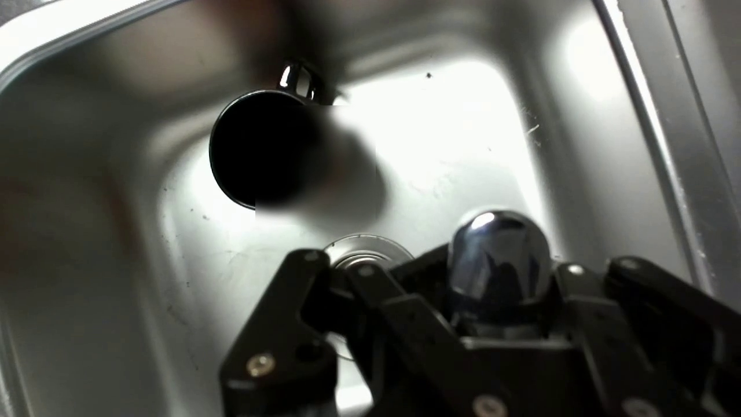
**Question:** In the real world, how wide is the black mug located at <260, 147> in inches? Roughly is fine.
**Answer:** 3 inches

**Question:** What does the black mug located at <260, 147> measure lengthwise in inches? Roughly is fine.
**Answer:** 5 inches

**Question:** Give me the range from the camera to the drain located at <362, 249>. Give it in inches. Roughly is fine.
**Answer:** 16 inches

